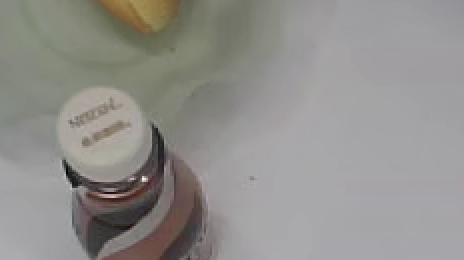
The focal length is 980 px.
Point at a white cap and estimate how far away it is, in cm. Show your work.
Position in the image: (105, 131)
Opposite edges: (76, 96), (131, 175)
Size in the image = sqrt((131 - 76)^2 + (175 - 96)^2) = 96 px
Real size: about 3.3 cm
Depth = focal length * real size / size in the image = 980 * 3.3 / 96 = 33.7 cm
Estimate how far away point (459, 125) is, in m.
0.53
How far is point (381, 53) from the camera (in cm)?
54.2
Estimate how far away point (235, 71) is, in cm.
49.8
